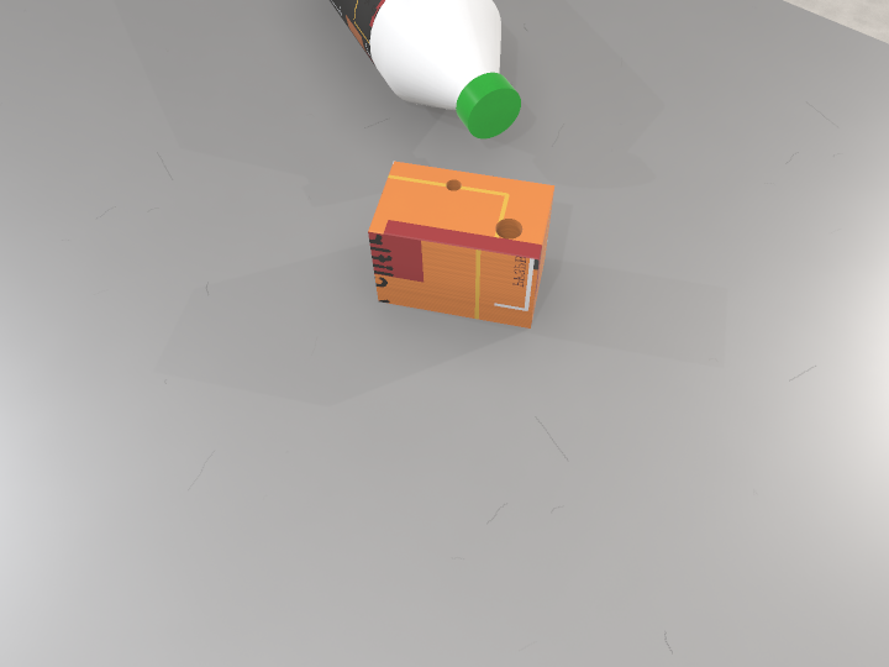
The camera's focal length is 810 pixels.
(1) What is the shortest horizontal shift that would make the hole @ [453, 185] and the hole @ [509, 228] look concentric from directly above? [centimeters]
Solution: about 3.4 centimetres
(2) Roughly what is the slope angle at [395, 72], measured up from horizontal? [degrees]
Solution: about 88 deg
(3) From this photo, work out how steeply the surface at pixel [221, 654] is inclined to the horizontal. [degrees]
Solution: about 0 deg
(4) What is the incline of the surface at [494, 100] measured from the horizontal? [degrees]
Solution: about 90 deg
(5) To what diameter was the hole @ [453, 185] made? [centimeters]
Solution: about 0.7 centimetres
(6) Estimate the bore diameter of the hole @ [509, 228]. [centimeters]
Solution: about 1.1 centimetres
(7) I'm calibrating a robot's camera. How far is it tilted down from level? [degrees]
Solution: about 57 deg
